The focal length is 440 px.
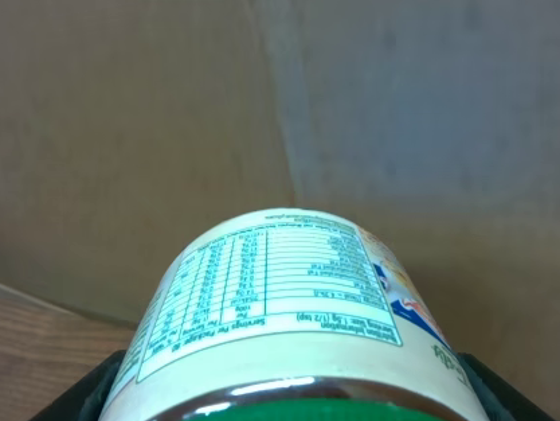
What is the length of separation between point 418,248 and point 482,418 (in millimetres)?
125

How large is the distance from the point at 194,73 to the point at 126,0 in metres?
0.040

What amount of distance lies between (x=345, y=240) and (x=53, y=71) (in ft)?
0.688

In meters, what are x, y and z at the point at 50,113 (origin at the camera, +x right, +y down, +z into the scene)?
(-0.131, -0.055, 0.257)

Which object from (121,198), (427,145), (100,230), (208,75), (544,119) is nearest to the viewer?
(544,119)

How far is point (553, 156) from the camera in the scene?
139mm

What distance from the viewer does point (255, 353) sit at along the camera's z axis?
2.62 inches

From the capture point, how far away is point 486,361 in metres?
0.201

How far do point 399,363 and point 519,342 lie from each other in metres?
0.153

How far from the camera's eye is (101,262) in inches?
12.74

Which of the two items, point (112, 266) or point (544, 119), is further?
point (112, 266)

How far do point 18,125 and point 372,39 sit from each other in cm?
23.4

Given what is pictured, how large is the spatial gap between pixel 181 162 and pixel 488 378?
18.4 cm

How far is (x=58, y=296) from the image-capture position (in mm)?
389

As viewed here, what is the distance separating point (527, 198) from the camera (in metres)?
0.151

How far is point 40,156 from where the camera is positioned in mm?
286

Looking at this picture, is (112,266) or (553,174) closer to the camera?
(553,174)

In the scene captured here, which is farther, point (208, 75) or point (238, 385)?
point (208, 75)

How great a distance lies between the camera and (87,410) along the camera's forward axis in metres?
0.068

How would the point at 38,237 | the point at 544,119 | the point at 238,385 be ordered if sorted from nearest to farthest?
the point at 238,385, the point at 544,119, the point at 38,237

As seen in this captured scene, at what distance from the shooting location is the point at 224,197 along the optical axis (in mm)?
226

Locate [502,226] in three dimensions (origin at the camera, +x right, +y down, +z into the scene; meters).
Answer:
(0.085, 0.006, 0.161)

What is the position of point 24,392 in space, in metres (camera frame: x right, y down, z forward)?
(-0.173, 0.124, 0.303)
